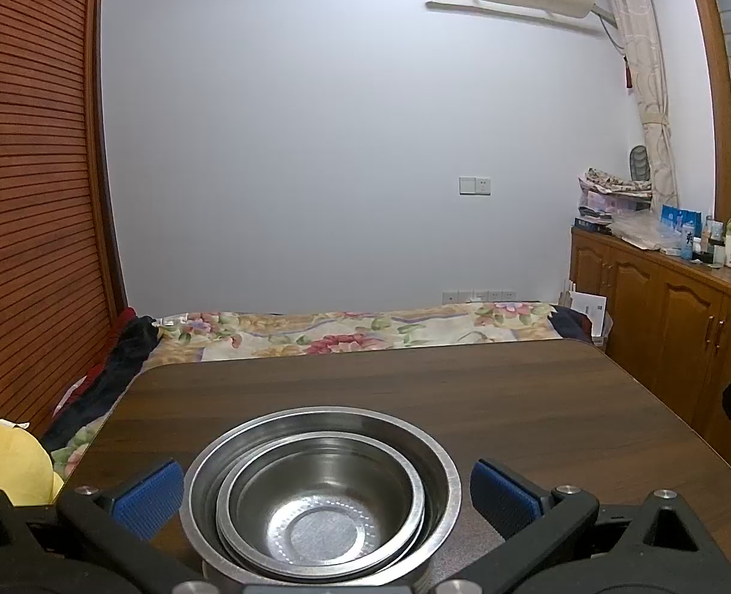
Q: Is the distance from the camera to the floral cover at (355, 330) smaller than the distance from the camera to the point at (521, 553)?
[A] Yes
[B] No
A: B
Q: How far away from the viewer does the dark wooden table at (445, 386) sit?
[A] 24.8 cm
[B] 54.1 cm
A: B
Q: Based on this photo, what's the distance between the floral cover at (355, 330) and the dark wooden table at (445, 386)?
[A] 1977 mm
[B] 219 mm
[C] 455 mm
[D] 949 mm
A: D
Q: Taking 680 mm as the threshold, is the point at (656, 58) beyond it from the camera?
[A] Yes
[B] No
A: A
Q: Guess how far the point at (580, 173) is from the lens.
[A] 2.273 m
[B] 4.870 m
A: A
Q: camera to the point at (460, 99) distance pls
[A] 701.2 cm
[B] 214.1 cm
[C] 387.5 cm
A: B
